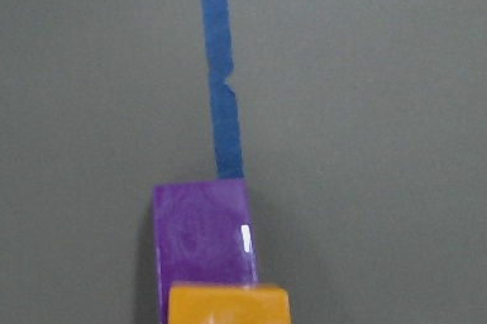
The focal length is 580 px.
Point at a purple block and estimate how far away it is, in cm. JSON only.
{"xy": [204, 232], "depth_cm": 18.4}
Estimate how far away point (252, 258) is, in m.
0.18
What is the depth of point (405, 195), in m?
0.21
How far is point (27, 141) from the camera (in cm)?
21.6
